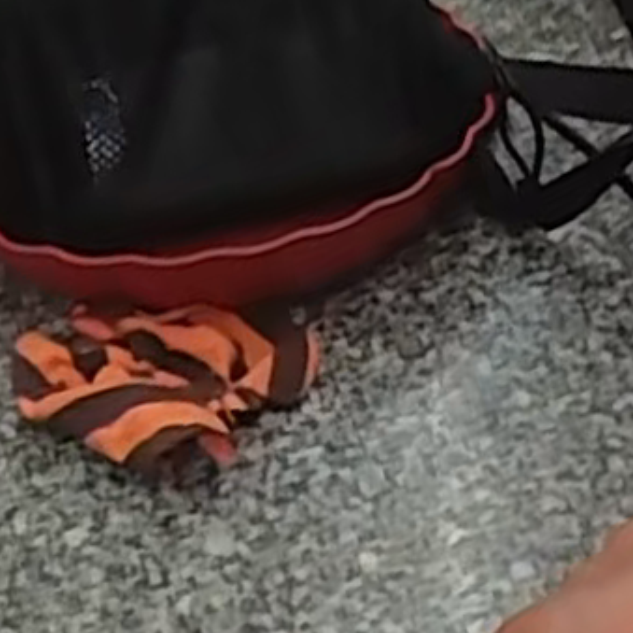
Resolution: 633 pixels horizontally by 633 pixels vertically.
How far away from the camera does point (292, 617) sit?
425 mm

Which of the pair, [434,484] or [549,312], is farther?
[549,312]

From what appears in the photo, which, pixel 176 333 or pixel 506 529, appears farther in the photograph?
pixel 176 333

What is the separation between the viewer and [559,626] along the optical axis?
17.7 centimetres

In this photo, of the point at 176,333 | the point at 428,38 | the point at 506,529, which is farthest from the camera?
the point at 428,38

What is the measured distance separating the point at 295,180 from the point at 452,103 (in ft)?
0.252

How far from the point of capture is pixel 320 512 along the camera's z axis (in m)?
0.459

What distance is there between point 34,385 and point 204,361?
63mm

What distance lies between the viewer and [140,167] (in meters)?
0.557

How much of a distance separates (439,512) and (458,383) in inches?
2.50

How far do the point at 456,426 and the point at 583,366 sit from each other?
56 millimetres

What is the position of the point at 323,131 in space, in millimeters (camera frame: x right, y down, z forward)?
(3, -80, 577)

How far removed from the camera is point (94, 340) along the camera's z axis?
20.47 inches

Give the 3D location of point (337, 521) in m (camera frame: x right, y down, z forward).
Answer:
(0.007, 0.068, 0.456)

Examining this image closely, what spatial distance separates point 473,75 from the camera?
0.583 m

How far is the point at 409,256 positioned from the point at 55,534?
19.2 centimetres

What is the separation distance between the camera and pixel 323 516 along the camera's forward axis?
0.458 meters

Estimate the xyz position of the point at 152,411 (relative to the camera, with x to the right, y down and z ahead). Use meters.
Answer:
(-0.057, 0.033, 0.470)

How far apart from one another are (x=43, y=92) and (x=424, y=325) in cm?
18.3

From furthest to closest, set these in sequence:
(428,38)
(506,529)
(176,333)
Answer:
1. (428,38)
2. (176,333)
3. (506,529)

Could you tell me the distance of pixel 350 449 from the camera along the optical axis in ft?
1.575

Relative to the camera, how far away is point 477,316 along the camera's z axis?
53.2cm

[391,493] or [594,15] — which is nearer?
[391,493]
